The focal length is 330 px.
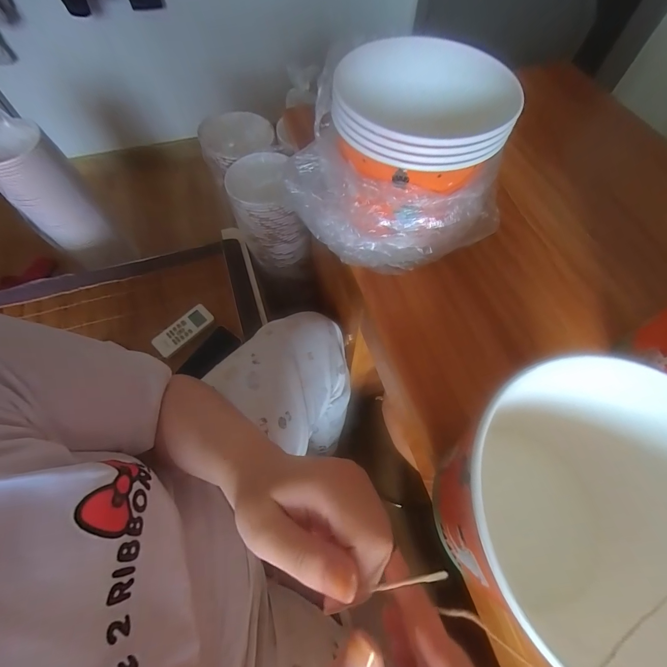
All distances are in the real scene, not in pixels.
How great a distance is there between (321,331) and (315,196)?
29.0cm

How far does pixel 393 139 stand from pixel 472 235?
0.613 feet

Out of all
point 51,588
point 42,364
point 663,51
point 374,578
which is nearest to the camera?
point 374,578

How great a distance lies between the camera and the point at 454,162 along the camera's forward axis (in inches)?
10.78

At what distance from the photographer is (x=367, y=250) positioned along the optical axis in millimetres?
355

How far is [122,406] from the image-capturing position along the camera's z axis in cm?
30.3

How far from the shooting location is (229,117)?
31.87 inches

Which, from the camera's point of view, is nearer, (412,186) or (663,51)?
(412,186)

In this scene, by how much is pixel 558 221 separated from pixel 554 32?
73.4 centimetres

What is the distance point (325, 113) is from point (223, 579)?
0.47m

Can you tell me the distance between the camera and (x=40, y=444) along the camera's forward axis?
0.694 feet

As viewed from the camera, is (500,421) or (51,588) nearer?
(51,588)

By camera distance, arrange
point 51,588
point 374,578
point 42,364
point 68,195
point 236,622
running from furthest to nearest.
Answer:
1. point 68,195
2. point 236,622
3. point 42,364
4. point 51,588
5. point 374,578

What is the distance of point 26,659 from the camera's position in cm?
17.7

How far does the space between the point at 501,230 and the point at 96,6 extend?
1.64m

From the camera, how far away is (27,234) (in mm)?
1464

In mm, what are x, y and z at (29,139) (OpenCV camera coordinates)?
(-730, -467, 794)

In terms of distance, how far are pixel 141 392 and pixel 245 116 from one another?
0.77m

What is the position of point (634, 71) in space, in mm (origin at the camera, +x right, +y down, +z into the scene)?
(633, -551, 696)

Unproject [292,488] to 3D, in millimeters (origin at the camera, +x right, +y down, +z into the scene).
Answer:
(-23, 88, 187)

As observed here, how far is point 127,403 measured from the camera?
0.31 m

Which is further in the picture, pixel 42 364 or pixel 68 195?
pixel 68 195

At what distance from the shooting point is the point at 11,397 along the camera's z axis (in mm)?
205
